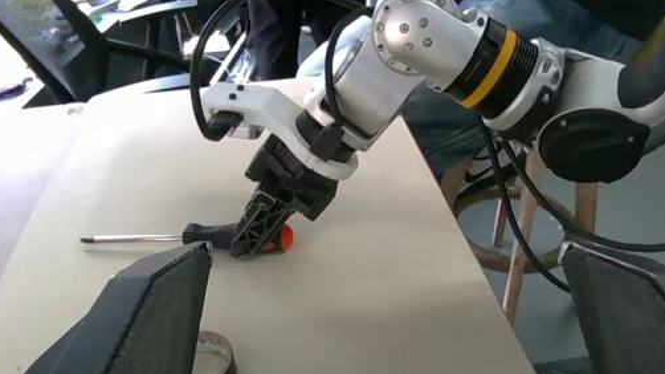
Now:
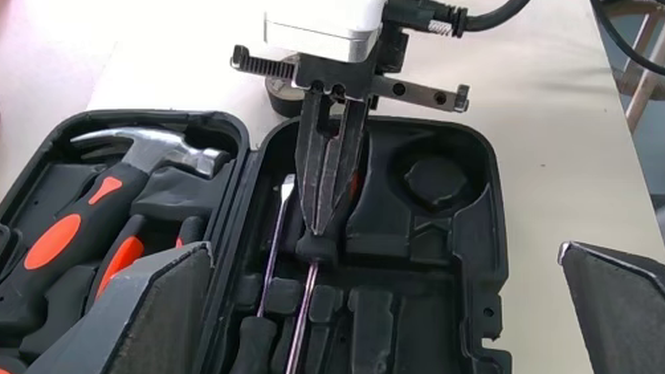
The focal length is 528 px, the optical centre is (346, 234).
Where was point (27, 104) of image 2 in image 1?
out of view
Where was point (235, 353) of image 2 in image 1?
out of view
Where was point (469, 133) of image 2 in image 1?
out of view
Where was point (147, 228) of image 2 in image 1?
out of view
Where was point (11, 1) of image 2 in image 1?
out of view
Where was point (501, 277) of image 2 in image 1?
out of view
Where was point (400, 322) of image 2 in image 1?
out of view
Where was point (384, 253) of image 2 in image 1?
out of view
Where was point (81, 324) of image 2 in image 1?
on the gripper
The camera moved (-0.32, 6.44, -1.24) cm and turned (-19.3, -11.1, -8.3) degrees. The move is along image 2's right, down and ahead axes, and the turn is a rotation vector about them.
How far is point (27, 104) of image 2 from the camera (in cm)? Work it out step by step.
Match in image 1: out of view, so can't triangulate
Estimated depth ≈ 37.3 cm
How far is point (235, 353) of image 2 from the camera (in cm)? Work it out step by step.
Match in image 1: out of view, so can't triangulate
Estimated depth ≈ 24.9 cm
